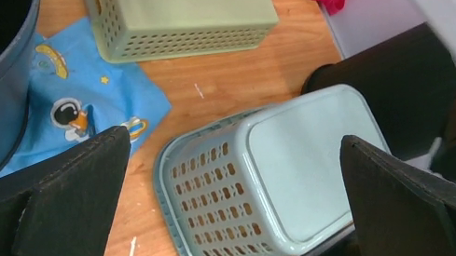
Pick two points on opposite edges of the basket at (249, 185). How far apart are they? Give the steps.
Physical size ≈ 15.3 cm
Edges: (253, 110), (297, 254)
Size in the image = √((297 − 253)² + (254 − 110)²) = 151 px
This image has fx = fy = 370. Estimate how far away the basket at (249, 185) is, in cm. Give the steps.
Depth = focal length × physical size / size in the image = 370 × 15.3 / 151 = 37.5 cm
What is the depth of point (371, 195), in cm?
11.5
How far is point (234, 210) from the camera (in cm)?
39.1
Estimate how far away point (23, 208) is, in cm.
7.7
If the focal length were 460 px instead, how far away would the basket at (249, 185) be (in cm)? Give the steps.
Depth = focal length × physical size / size in the image = 460 × 15.3 / 151 = 46.6 cm
